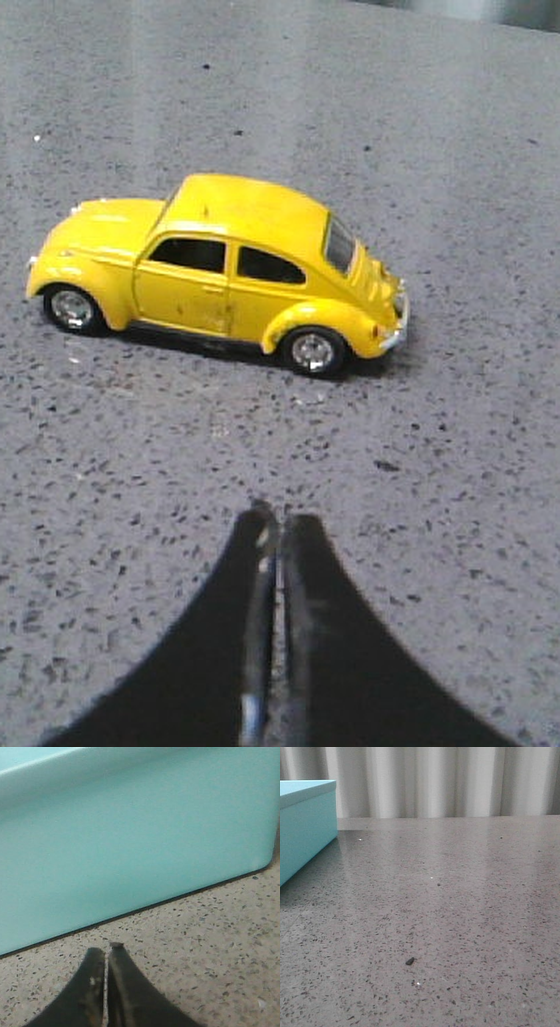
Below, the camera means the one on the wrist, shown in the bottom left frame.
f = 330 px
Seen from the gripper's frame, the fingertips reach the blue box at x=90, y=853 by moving 0.6 cm to the left, 3.2 cm up and 6.9 cm forward.
